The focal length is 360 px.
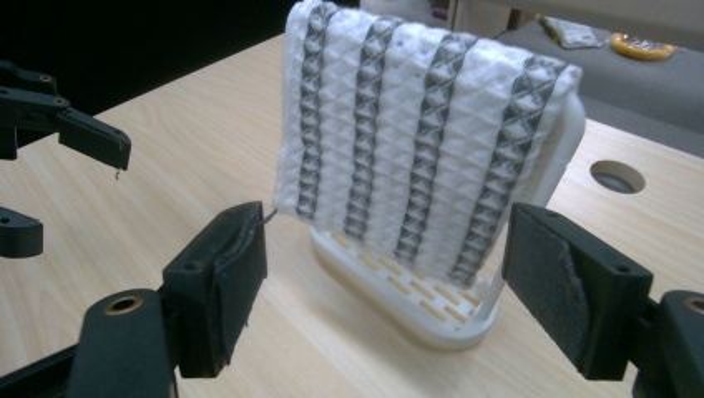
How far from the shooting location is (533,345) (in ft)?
0.833

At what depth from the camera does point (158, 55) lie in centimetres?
93.5

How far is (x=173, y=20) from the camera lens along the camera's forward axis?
0.927 meters

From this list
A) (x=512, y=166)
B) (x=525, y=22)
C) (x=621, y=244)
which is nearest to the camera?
(x=512, y=166)

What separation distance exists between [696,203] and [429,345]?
0.296 metres

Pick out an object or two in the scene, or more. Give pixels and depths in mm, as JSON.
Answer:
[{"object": "white drying rack", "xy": [415, 302], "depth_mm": 268}]

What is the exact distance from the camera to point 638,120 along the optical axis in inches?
55.33

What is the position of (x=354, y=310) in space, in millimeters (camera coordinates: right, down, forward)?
(2, 86, 278)

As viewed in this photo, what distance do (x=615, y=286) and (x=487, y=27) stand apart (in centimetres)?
200.3

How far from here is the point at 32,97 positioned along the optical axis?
205 millimetres

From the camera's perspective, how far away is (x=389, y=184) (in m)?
0.200

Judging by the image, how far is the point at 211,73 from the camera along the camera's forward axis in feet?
1.781

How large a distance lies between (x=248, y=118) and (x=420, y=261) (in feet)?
1.075

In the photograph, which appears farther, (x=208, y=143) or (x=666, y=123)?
(x=666, y=123)

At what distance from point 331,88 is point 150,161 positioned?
1.029ft

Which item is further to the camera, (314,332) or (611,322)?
(314,332)

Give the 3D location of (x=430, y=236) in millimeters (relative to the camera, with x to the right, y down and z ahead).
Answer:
(45, 21, 204)

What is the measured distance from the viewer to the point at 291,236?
329 millimetres
